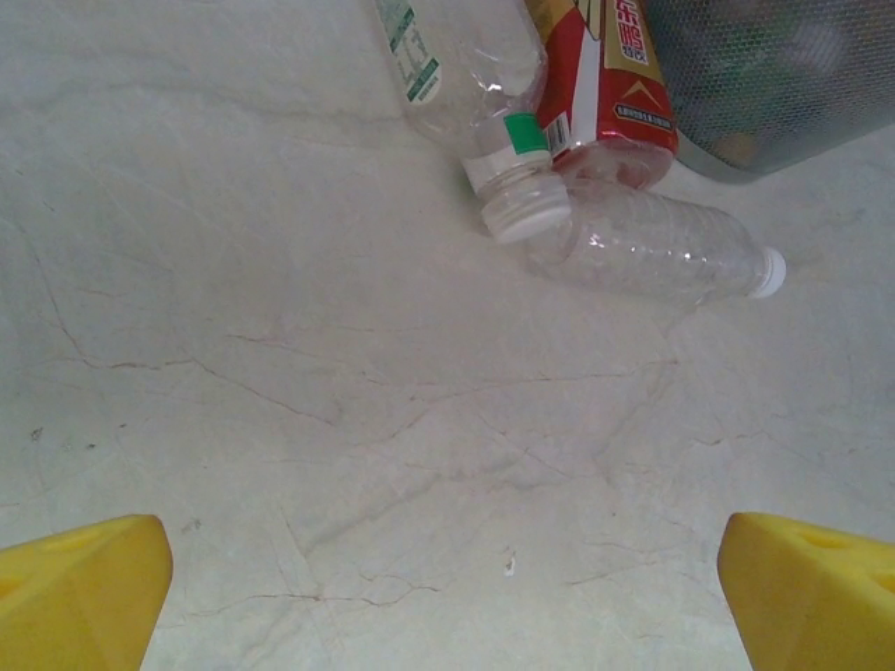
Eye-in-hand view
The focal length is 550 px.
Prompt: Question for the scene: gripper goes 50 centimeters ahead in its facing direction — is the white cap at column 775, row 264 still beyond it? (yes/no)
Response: No.

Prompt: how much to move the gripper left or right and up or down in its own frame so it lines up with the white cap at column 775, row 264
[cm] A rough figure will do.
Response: 19 centimeters to the right, 3 centimeters down.

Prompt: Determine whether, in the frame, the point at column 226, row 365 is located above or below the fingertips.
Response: Above.

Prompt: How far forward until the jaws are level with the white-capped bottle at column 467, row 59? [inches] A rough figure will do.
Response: Around 8 inches.

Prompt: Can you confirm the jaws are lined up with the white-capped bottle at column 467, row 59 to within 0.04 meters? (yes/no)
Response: No.

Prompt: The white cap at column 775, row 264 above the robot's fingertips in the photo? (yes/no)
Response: Yes.

